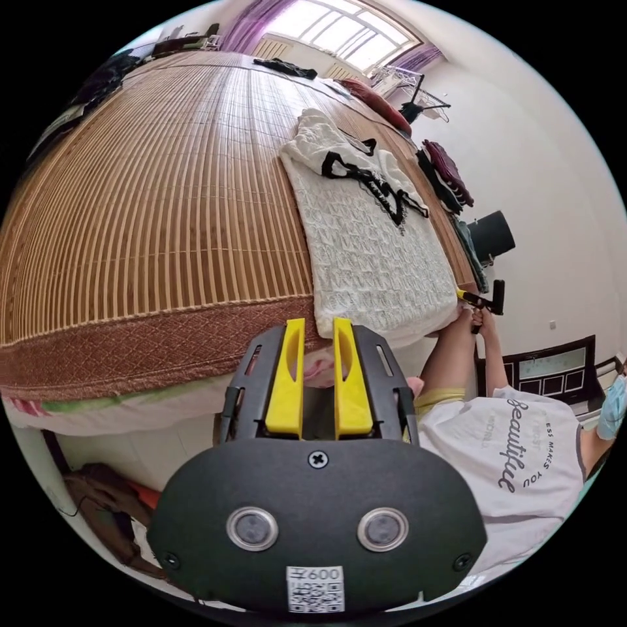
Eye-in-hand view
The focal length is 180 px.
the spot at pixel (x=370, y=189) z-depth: 38 centimeters
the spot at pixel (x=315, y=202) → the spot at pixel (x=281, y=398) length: 29 centimeters
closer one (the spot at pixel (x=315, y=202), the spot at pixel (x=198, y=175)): the spot at pixel (x=198, y=175)
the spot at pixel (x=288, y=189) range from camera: 25 centimeters
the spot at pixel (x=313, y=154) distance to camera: 26 centimeters
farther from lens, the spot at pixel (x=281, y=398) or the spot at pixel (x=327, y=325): the spot at pixel (x=327, y=325)
